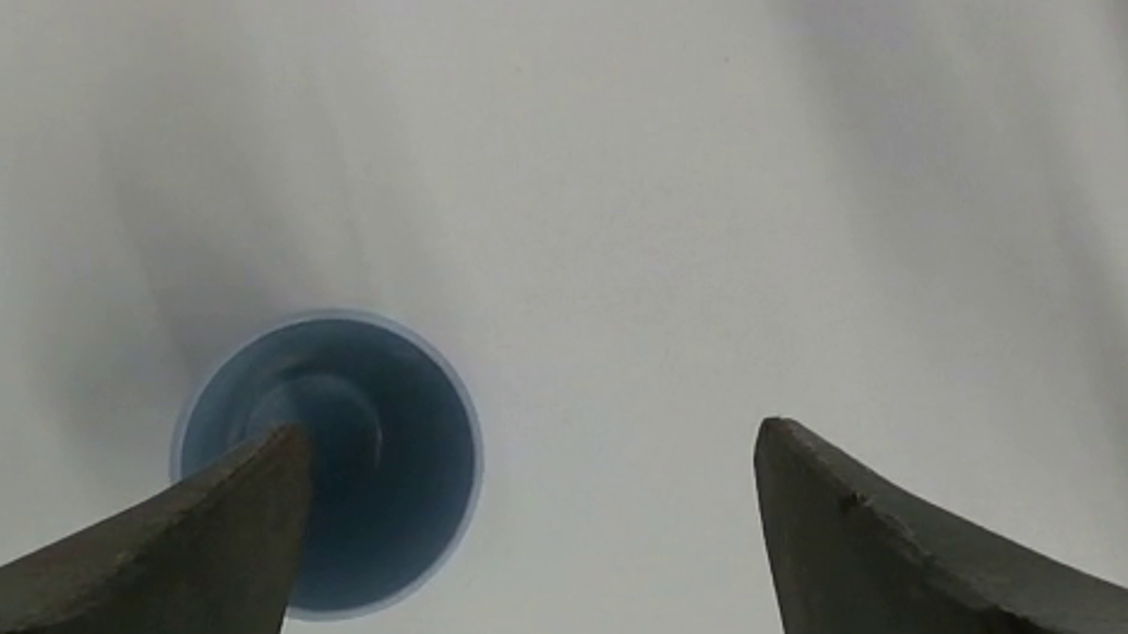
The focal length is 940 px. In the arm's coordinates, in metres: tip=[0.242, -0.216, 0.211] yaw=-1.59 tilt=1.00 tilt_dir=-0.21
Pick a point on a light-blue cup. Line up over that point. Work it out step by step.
Light-blue cup: at (385, 414)
Where the gripper would land: (390, 432)
Offset right in the picture: about 0.000 m
Offset up in the picture: about 0.006 m
Picture right, in the arm's axes = (cos(yaw), sin(yaw)) = (cos(-1.59), sin(-1.59)) = (-0.019, -1.000)
Picture up, in the arm's axes = (-sin(yaw), cos(yaw)) = (1.000, -0.019)
Move = offset right * picture right + offset up * picture up = 0.000 * (-0.019, -1.000) + 0.006 * (1.000, -0.019) = (0.006, 0.000) m
Target = tip + move = (0.242, -0.216) + (0.006, 0.000) = (0.248, -0.216) m
Distance to move = sqrt(0.006^2 + 0.000^2) = 0.006 m
Already lined up (within 0.02 m)? 0.006 < 0.02, so yes
